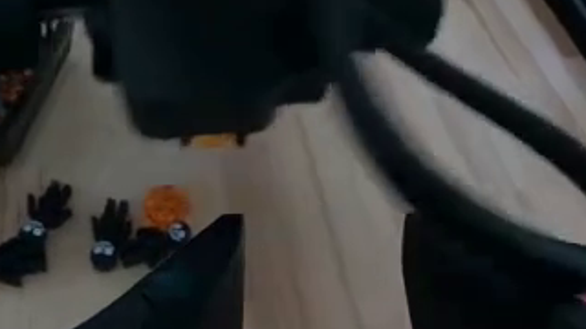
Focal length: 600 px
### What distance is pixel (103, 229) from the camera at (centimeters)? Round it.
~28 cm.

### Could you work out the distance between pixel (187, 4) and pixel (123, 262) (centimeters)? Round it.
~18 cm.

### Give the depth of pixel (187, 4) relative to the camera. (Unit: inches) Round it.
~5 in.

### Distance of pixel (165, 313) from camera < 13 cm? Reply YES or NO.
YES.

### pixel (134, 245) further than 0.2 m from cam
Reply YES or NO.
YES.

